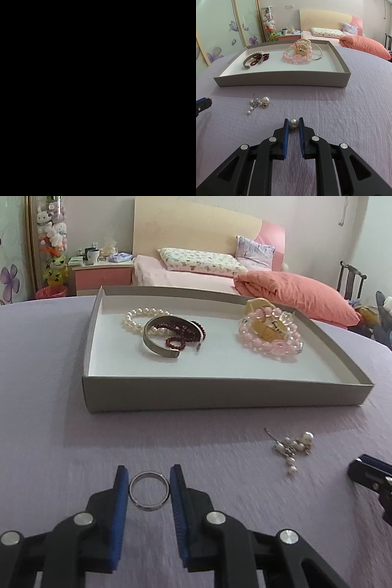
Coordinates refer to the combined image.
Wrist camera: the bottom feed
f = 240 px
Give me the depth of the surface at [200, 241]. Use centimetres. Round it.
188 centimetres
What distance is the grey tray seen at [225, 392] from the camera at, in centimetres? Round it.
19 centimetres
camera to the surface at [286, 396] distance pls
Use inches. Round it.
8 inches
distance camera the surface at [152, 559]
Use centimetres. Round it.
11 centimetres
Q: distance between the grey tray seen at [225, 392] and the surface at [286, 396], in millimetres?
64 millimetres
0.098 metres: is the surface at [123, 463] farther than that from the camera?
yes
